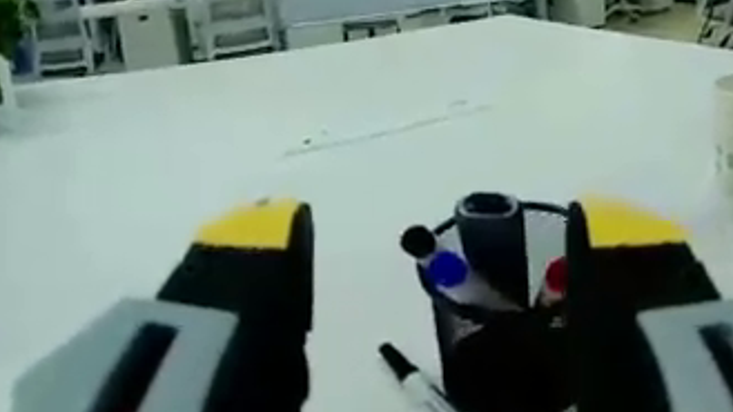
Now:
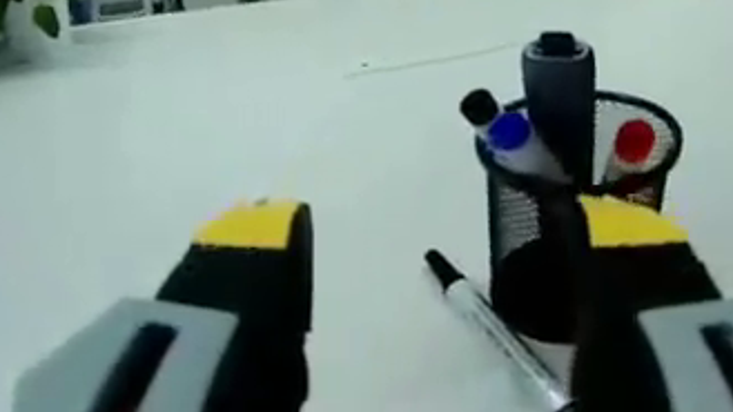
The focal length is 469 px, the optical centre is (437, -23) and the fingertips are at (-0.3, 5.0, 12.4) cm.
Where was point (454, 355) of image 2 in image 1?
out of view
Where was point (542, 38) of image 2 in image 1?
[474, 197]
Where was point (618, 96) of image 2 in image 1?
[554, 208]
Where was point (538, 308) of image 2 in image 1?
[488, 398]
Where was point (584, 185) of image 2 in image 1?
[524, 309]
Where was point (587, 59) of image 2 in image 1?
[515, 215]
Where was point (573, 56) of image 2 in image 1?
[503, 213]
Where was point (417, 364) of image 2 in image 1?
out of view
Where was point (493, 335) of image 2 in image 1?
out of view
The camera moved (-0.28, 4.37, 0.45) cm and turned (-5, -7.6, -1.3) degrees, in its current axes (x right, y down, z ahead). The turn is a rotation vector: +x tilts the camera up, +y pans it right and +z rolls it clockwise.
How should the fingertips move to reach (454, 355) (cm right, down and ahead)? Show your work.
In image 1: out of view, so can't triangulate
Depth by eye ≈ 16.3 cm
Right of the camera ≈ 0.8 cm
Down from the camera ≈ 17.3 cm
From the fingertips = (right, down, depth) - fingertips = (0.8, 17.3, 16.3) - (-0.3, 5.0, 12.4) = (1.1, 12.3, 3.9) cm
Between the fingers? no
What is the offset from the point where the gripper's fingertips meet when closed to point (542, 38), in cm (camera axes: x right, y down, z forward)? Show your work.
In image 1: (474, 197)
Lens distortion: too large to triangulate
Depth by eye ≈ 15.1 cm
Right of the camera = (x - centre x) × depth / focal length = (542 - 437) × 15.1 / 469 = 3.4 cm
Down from the camera = (y - centre y) × depth / focal length = (38 - (-23)) × 15.1 / 469 = 2.0 cm
From the fingertips = (right, down, depth) - fingertips = (3.4, 2.0, 15.1) - (-0.3, 5.0, 12.4) = (3.7, -3.0, 2.7) cm
Between the fingers? no
